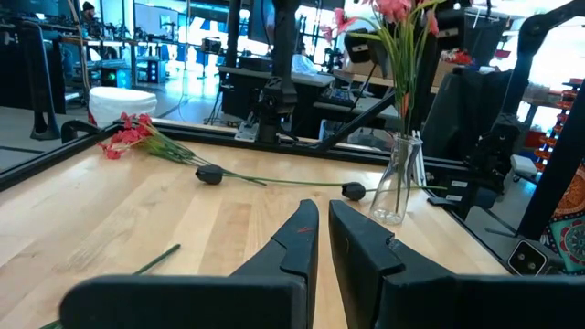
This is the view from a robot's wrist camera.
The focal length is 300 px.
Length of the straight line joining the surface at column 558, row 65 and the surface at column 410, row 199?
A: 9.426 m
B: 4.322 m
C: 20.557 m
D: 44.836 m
B
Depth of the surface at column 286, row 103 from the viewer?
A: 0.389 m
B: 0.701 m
B
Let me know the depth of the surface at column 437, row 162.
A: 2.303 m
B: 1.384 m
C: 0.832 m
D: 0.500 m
C
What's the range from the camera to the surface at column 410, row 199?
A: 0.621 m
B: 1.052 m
A
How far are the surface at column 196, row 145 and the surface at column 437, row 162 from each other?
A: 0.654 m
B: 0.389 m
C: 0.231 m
A
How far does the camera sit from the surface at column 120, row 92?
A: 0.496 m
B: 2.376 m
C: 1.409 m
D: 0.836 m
B
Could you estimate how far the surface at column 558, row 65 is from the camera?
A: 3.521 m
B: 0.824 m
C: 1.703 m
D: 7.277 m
A
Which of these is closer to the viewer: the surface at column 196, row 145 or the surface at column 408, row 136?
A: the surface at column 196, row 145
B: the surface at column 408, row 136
B
